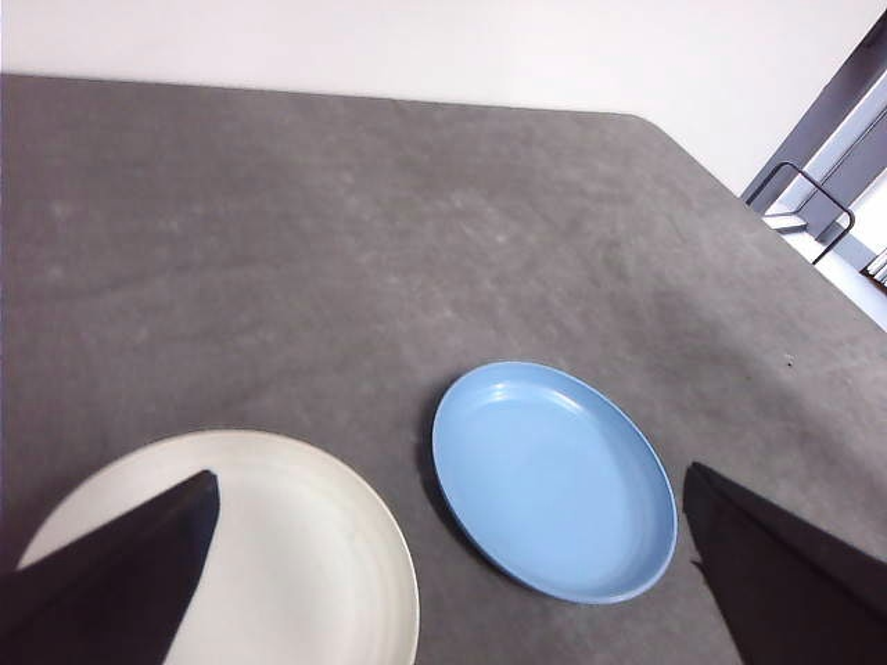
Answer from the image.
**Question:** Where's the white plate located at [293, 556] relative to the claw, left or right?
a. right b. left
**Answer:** b.

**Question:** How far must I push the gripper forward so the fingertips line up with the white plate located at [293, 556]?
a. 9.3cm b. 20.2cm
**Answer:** b.

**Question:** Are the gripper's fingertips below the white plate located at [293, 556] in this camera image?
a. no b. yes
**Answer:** a.

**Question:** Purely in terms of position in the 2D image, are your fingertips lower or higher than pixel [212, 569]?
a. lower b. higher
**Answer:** b.

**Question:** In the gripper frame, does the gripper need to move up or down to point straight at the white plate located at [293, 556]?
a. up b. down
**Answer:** b.

